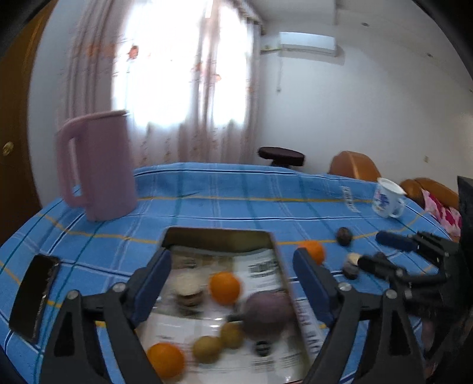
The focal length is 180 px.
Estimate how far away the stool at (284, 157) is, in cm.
217.1
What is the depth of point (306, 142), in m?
2.296
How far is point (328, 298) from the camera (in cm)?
6.4
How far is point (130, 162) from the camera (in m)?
0.331
